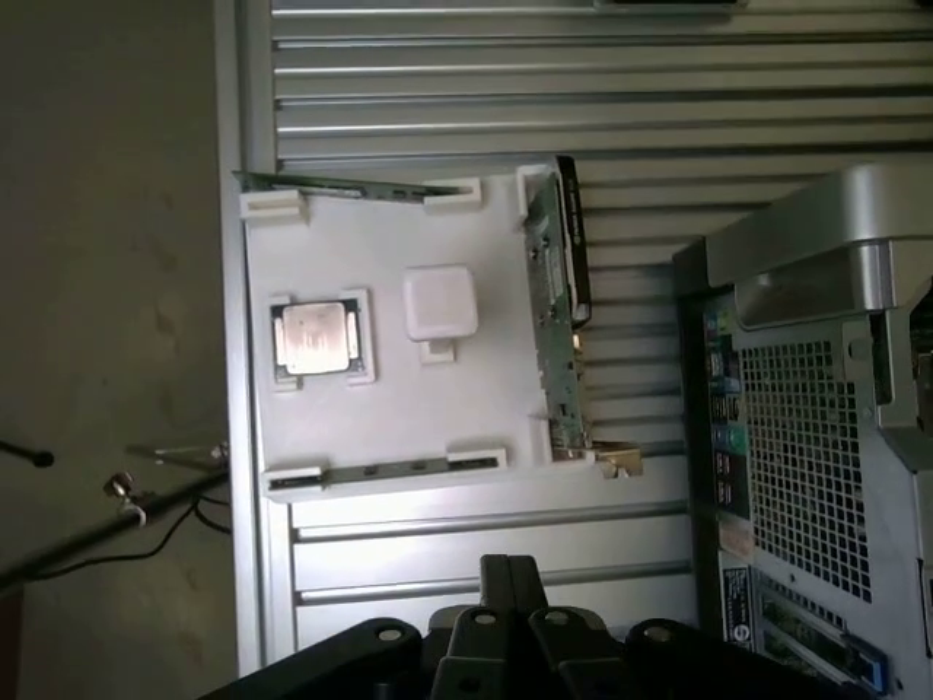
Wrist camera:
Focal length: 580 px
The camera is 37.3 centimetres above the work surface.
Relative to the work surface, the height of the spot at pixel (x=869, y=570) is 14.3 centimetres.
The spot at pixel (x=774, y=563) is 7.4 centimetres above the work surface.
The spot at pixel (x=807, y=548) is 10.3 centimetres above the work surface.
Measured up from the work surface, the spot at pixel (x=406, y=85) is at 0.0 centimetres.
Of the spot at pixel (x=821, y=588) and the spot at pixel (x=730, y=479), the spot at pixel (x=821, y=588) is higher.
